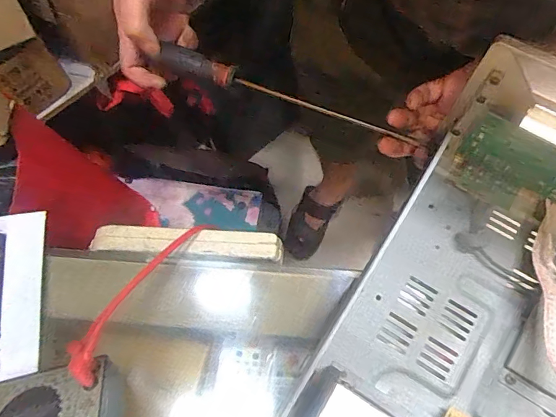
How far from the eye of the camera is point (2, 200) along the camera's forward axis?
20.81 inches

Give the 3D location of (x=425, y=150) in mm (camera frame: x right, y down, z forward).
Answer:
(128, -50, 366)

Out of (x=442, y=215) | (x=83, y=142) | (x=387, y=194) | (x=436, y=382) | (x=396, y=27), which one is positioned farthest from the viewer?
(x=387, y=194)

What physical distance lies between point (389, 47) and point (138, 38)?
289mm

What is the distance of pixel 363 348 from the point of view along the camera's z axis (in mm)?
337

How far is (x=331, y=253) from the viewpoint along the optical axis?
134.0cm

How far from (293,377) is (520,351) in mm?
244

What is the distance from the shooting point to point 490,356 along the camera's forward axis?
33.4 cm

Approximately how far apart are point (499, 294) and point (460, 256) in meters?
0.04

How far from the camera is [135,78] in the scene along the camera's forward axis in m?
0.47

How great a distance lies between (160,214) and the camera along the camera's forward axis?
900mm

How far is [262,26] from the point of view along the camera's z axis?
103.0cm

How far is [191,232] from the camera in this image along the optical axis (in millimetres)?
398

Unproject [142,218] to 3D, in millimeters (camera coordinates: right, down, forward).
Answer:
(-314, 22, 973)

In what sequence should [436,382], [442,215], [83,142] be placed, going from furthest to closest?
[83,142] > [442,215] > [436,382]

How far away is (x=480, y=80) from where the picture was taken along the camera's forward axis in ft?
0.92

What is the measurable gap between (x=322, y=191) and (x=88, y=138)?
0.65 m

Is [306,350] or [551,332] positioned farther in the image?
[306,350]

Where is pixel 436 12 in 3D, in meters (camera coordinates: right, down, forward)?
(0.128, -0.158, 0.340)

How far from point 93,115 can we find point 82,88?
0.14 m

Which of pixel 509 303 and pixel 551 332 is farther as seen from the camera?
pixel 509 303

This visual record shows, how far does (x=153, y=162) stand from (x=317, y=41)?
2.166 ft

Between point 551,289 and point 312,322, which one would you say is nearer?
point 551,289
